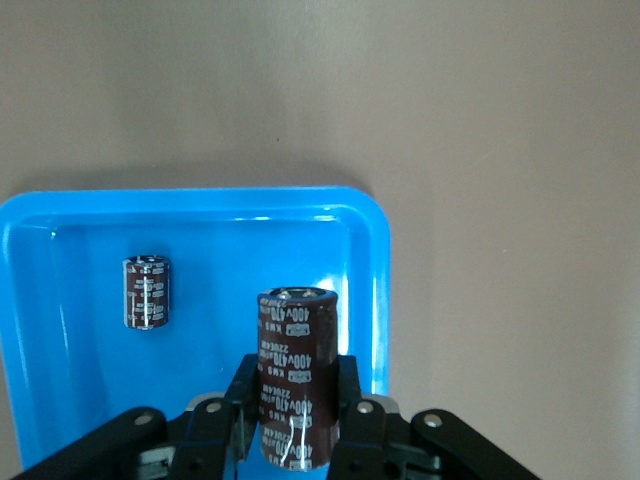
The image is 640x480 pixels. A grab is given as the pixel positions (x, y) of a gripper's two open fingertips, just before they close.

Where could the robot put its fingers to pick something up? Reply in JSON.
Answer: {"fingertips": [[119, 286], [188, 286]]}

